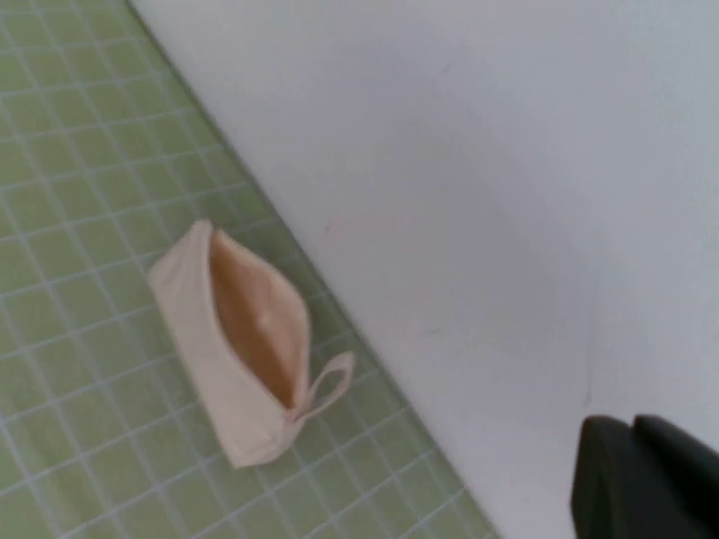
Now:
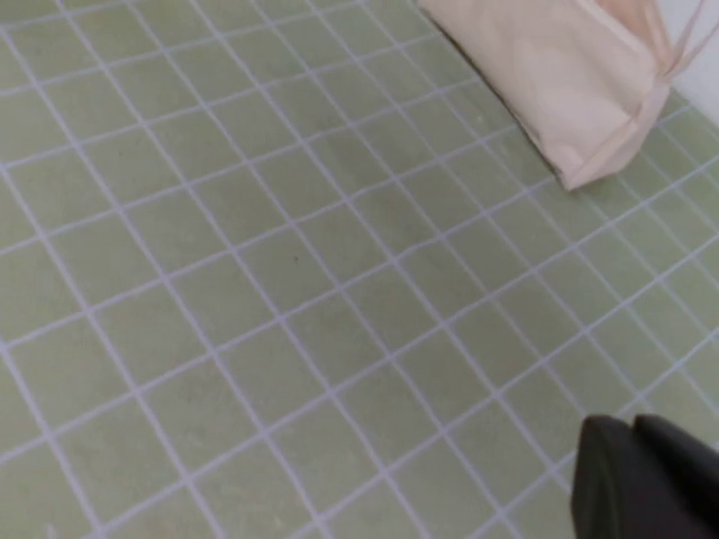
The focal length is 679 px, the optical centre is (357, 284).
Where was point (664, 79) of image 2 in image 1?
[295, 421]
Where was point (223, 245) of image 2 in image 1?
out of view
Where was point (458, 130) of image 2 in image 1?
[157, 403]
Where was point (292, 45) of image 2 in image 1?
[21, 318]
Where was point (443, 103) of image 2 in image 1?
[151, 375]
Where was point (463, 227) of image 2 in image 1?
[131, 503]
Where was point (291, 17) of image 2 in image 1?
[28, 287]
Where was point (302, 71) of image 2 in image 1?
[23, 346]
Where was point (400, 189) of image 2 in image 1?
[83, 467]
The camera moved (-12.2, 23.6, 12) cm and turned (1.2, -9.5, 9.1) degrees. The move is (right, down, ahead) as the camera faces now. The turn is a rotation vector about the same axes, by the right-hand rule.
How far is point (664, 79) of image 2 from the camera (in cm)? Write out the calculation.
In image 1: (295, 421)
Lens distortion: small
With the camera's turn undone = (295, 421) rotated by (-1.2, 9.5, -9.1) degrees = (431, 435)
Disparity in y = 435 − 79 = 356 px
Pixels from centre = 435 − 284 = 151 px
Depth = (focal length × move down − pixels from centre × move ahead) ÷ disparity = (679 × 23.6 − 151 × 12) ÷ 356 = (16024.4 − 1812) ÷ 356 = 14212.4 ÷ 356 = 39.9 cm
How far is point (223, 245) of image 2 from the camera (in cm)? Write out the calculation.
In image 1: out of view, so can't triangulate
Depth by eye ≈ 36.9 cm
